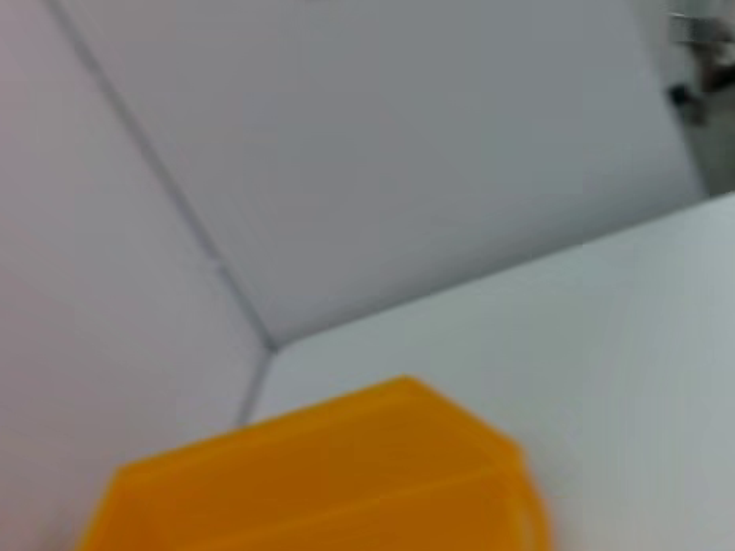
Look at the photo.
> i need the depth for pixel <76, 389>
around 60.0cm
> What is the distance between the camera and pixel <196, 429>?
around 71.0cm
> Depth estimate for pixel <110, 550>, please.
around 49.8cm
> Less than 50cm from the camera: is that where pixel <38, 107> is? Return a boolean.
false
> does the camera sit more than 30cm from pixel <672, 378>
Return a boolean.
true
